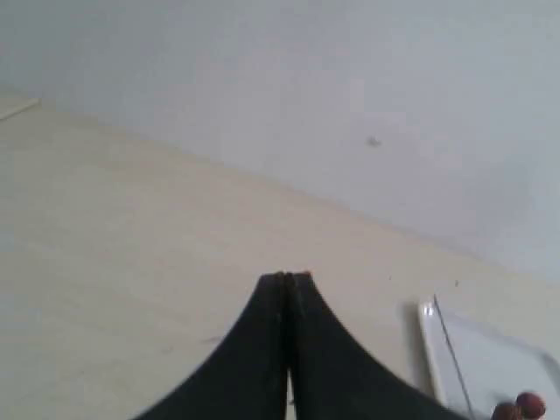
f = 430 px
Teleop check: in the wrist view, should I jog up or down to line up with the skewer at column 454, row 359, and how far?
down: 268 millimeters
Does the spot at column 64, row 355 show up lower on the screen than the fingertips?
yes
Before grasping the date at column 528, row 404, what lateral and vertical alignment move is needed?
right: 243 millimeters; down: 272 millimeters
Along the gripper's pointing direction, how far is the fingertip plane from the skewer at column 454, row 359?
281 millimeters
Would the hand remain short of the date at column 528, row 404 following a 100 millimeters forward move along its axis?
yes
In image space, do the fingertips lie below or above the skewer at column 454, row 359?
above
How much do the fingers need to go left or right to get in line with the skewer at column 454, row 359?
right: 191 millimeters
